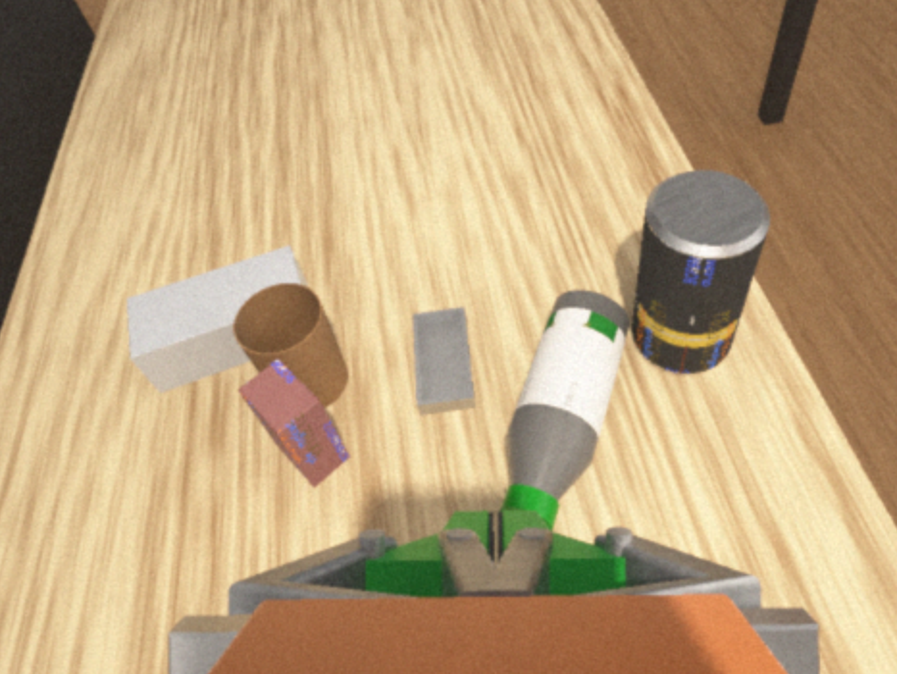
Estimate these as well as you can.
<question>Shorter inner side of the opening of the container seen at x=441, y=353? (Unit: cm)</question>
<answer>About 3 centimeters</answer>
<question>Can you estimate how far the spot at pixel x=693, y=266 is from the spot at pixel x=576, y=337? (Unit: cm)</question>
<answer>About 8 centimeters</answer>
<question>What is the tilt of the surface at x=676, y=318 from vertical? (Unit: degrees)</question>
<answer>About 0°</answer>
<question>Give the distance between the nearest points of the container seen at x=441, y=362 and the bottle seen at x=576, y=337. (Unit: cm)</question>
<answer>About 3 centimeters</answer>
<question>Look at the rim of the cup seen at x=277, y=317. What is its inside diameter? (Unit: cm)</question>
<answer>About 5 centimeters</answer>
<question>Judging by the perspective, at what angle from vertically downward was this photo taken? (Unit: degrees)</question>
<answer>About 36°</answer>
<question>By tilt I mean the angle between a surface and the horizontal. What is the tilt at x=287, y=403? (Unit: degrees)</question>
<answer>About 0°</answer>
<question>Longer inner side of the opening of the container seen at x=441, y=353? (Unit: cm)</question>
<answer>About 7 centimeters</answer>
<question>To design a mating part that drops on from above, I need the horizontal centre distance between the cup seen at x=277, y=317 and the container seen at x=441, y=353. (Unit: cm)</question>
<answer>About 9 centimeters</answer>
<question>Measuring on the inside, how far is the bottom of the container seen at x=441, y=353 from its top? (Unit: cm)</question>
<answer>About 1 centimeter</answer>
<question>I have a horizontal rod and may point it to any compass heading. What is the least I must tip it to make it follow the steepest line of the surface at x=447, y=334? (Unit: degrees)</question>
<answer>About 0°</answer>
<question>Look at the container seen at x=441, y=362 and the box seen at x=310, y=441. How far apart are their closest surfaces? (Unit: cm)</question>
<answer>About 5 centimeters</answer>
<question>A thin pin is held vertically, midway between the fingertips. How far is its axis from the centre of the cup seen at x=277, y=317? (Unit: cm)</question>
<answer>About 25 centimeters</answer>
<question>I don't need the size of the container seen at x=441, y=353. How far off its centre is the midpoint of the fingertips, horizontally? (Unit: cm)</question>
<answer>About 22 centimeters</answer>
